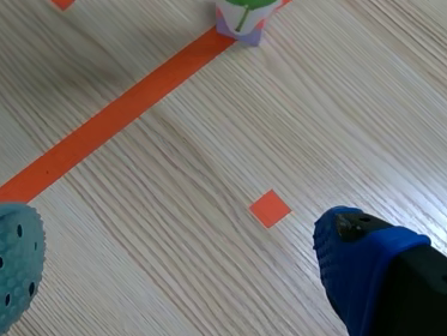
[INFO] the small orange square at pixel (270, 210) span across (metres): 0.021
